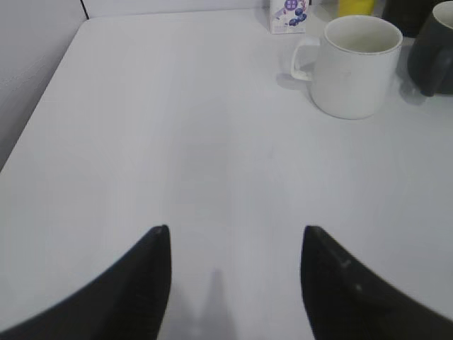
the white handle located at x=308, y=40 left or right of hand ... Right.
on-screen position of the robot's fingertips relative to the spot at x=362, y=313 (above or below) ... Above.
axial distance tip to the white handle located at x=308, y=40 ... 12.5 inches.
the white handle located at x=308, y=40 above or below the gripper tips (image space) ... Above.
